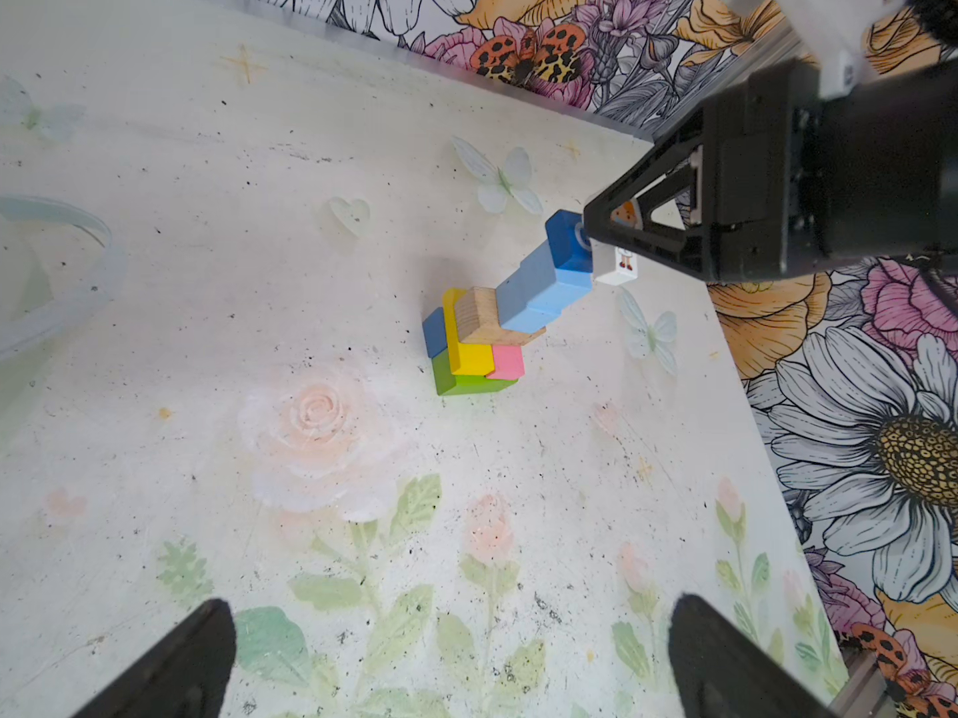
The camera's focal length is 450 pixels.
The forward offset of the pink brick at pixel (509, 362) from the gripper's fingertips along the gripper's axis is 25 centimeters.
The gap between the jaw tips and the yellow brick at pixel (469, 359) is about 24 centimeters.
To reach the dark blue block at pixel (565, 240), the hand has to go right.
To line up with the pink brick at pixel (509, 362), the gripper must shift right.
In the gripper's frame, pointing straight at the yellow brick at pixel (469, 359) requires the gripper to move down.
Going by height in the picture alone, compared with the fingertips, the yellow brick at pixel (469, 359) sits higher.
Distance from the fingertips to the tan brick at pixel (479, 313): 23 centimeters.
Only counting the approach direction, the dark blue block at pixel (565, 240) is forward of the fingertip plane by 20 centimeters.
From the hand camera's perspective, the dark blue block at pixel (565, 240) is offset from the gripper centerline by 3 centimeters up.
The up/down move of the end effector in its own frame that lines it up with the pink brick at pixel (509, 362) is 6 centimeters down.
